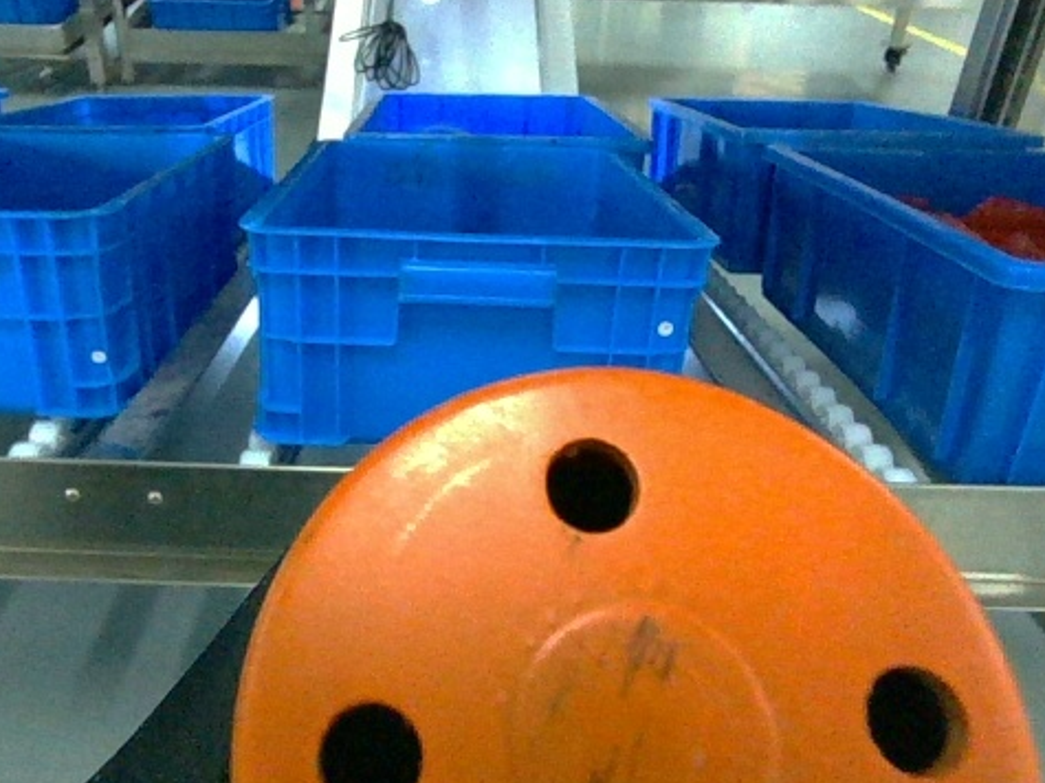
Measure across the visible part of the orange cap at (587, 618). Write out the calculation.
True size ~ 5.9 cm
Edge pixels: (260, 618), (986, 618)
Apparent size = 986 - 260 = 726 px
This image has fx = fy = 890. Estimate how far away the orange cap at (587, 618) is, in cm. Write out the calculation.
Depth = focal length * true size / apparent size = 890 * 5.9 / 726 = 7.2 cm
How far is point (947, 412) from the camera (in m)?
0.624
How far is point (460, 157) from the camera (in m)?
0.968
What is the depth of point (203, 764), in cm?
7.3
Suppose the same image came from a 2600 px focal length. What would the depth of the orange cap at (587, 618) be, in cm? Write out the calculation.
Depth = focal length * true size / apparent size = 2600 * 5.9 / 726 = 21.1 cm
